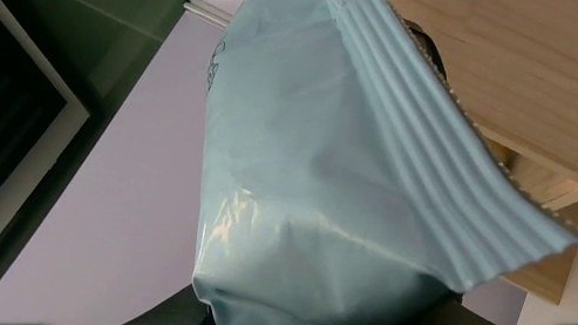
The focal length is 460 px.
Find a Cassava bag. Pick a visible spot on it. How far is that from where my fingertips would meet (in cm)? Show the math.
Where the fingertips would meet: pixel (309, 249), depth ≈ 14.9 cm
Cassava bag: pixel (359, 202), depth ≈ 8.0 cm
Ahead = object depth - fingertip depth = 8.0 - 14.9 = -6.9 cm
Right of the fingertips ≈ 0.9 cm
Down from the fingertips ≈ -1.7 cm
Total distance = √(ahead² + right² + down²) = √((-6.9)² + 0.9² + (-1.7)²) = 7.2 cm
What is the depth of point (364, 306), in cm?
8.4
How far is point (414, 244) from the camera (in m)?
0.076
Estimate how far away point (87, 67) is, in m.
2.381
